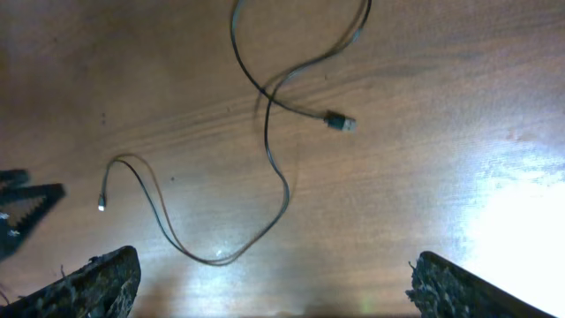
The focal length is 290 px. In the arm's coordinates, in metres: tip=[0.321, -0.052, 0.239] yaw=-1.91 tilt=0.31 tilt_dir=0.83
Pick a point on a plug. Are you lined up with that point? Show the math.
Plug: pixel (342, 123)
Going straight down, the gripper lands at: (343, 126)
Gap right in the image ≈ -0.001 m
Gap up in the image ≈ 0.004 m
Image right, in the arm's axes = (cos(yaw), sin(yaw)) = (cos(-1.91), sin(-1.91)) = (-0.333, -0.943)
Image up, in the arm's axes = (-sin(yaw), cos(yaw)) = (0.943, -0.333)
Move = gap right * image right + gap up * image up = -0.001 * (-0.333, -0.943) + 0.004 * (0.943, -0.333) = (0.004, 0.000) m
New position = tip + move = (0.321, -0.052) + (0.004, 0.000) = (0.325, -0.052) m
Length of the move = sqrt(0.004^2 + 0.000^2) = 0.004 m
Lined up (within 0.02 m)? 0.004 < 0.02, so yes
